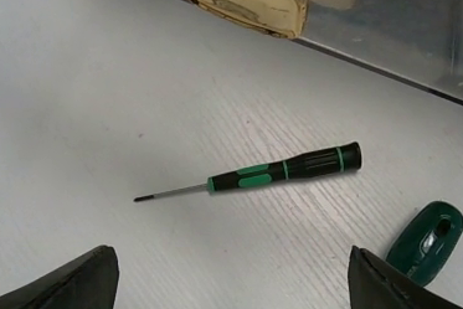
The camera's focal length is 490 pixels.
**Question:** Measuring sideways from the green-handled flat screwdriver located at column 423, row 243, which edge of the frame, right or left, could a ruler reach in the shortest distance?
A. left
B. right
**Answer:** B

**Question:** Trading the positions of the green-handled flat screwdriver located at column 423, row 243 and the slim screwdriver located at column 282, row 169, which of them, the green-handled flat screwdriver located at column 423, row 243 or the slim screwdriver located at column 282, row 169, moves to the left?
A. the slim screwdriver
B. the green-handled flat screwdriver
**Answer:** B

